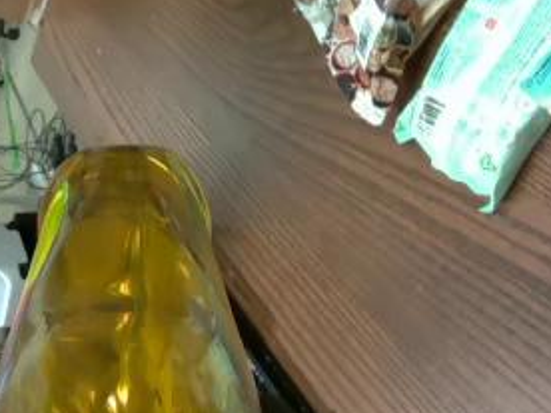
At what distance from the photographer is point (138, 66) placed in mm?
682

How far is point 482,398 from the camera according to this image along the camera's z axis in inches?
14.60

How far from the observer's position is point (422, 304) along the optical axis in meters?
0.403

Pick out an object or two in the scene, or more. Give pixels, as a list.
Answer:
- bottle [118, 372]

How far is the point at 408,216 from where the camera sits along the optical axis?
414 mm

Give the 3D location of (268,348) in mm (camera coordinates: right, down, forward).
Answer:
(-8, 106, 497)

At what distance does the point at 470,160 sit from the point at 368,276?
0.107 m

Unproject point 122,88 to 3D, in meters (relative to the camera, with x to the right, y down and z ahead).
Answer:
(-0.172, -0.133, 0.707)

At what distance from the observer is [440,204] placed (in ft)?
1.307

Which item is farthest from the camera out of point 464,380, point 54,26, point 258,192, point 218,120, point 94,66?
point 54,26

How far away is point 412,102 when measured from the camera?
1.263 ft

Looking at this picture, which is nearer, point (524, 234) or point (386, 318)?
point (524, 234)

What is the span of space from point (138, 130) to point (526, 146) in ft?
1.383

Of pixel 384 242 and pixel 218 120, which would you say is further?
pixel 218 120

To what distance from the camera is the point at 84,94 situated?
30.80 inches

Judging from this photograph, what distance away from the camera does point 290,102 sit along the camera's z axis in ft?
1.632

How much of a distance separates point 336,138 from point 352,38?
0.071 meters

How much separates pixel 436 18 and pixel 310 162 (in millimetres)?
136
